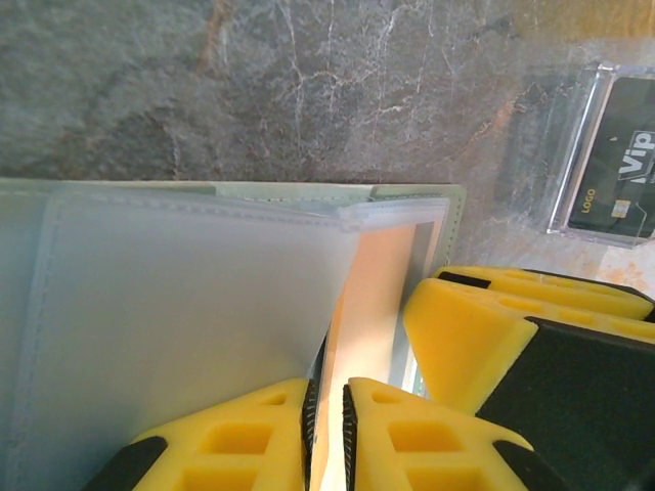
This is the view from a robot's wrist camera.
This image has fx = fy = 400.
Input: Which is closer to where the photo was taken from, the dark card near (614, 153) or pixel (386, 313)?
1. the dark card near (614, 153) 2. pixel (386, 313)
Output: 2. pixel (386, 313)
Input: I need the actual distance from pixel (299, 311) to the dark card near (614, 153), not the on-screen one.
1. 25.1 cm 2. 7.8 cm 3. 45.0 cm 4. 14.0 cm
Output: 1. 25.1 cm
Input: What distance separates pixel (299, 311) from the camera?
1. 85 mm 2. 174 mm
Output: 1. 85 mm
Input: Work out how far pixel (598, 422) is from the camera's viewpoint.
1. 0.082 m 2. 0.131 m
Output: 1. 0.082 m
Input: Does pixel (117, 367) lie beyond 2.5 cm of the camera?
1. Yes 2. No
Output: 1. Yes
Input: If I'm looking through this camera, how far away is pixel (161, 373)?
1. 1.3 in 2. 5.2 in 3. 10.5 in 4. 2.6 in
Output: 4. 2.6 in
